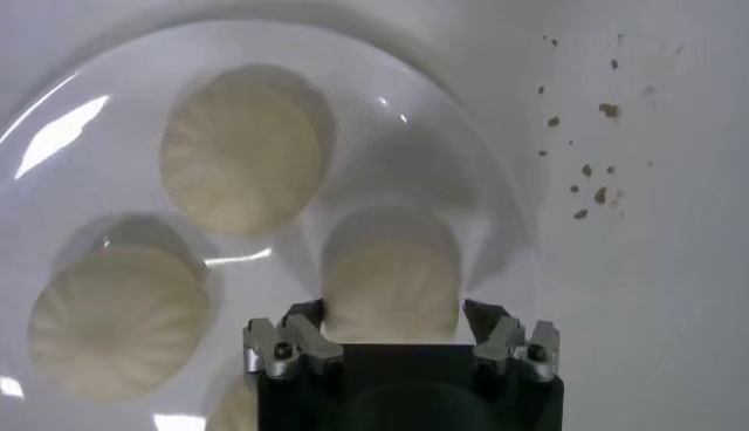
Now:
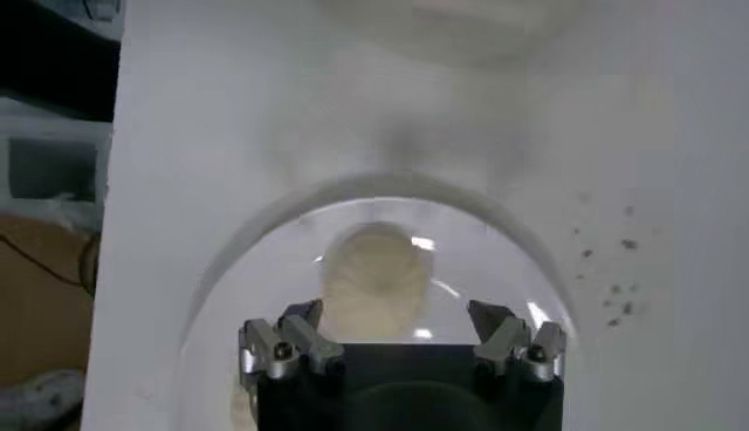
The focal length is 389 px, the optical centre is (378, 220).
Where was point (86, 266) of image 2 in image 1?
out of view
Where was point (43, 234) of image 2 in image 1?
out of view
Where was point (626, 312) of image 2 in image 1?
[601, 201]
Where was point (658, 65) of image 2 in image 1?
out of view
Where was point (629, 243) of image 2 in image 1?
[610, 108]
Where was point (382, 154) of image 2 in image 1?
out of view
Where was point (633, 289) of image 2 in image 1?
[612, 171]
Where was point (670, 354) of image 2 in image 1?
[648, 254]
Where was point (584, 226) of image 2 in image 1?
[553, 84]
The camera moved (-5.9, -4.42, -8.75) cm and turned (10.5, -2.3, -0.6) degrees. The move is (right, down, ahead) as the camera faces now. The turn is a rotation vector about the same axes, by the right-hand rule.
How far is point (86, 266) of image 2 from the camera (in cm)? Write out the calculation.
Same point in image 1: out of view, so can't triangulate
Depth by eye ≈ 96.7 cm
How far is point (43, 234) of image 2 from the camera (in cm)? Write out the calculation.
Same point in image 1: out of view, so can't triangulate
Depth by eye ≈ 95.0 cm
